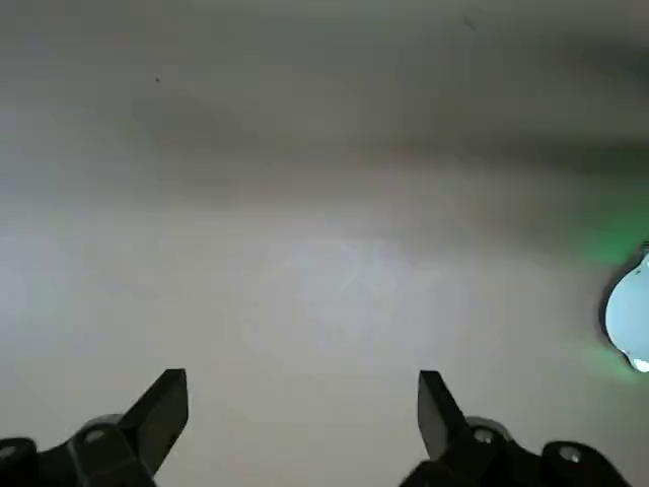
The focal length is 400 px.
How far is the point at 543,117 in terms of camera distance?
538 mm

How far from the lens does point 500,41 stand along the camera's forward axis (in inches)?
20.25

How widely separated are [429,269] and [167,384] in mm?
459

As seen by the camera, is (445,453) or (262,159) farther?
(262,159)

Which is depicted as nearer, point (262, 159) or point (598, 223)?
point (262, 159)

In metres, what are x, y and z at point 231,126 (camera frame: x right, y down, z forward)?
(-0.115, -0.150, 0.479)

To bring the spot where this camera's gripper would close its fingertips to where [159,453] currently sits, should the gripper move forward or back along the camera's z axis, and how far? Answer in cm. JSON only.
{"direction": "back", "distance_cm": 3.7}

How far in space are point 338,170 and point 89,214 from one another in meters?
0.307

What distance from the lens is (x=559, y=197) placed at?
0.557 metres

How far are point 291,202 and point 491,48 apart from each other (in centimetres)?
33.3

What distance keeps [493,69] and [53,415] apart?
0.723 m

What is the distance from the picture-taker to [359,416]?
557 millimetres

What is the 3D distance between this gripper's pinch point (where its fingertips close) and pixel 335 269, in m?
0.368

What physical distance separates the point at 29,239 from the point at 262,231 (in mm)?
273

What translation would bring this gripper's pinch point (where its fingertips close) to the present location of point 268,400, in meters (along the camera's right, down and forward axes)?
(-0.071, 0.155, 0.377)

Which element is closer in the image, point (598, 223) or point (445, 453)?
point (445, 453)

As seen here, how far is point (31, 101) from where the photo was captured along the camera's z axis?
0.443 metres

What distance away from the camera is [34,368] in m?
0.482

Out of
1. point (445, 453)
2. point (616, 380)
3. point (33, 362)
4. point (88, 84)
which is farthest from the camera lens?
point (616, 380)

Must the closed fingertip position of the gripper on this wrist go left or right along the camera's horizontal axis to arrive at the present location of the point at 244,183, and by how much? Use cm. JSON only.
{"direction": "left", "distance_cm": 9.3}

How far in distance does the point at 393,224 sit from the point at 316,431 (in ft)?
1.009

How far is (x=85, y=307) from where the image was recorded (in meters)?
0.481

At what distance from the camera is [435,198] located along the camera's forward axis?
0.530 m

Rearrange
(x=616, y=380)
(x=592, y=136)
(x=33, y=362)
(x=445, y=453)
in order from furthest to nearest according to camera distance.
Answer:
(x=616, y=380), (x=592, y=136), (x=33, y=362), (x=445, y=453)

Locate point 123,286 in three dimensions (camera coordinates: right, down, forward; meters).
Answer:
(-0.251, 0.046, 0.485)

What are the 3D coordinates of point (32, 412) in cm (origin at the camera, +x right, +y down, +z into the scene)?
(-36.7, 20.4, 48.8)

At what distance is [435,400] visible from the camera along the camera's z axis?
0.116 m
